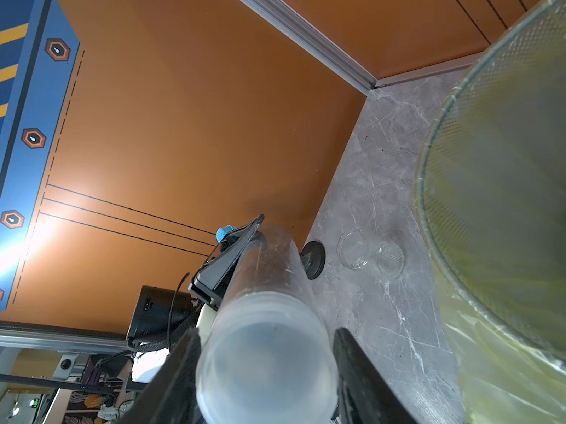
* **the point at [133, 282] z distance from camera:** 69cm.
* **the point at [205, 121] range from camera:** 66cm.
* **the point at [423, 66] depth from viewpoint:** 66cm.
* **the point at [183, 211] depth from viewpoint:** 70cm.
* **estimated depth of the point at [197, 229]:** 73cm.
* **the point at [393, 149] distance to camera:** 64cm.
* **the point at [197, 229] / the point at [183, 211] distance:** 7cm.
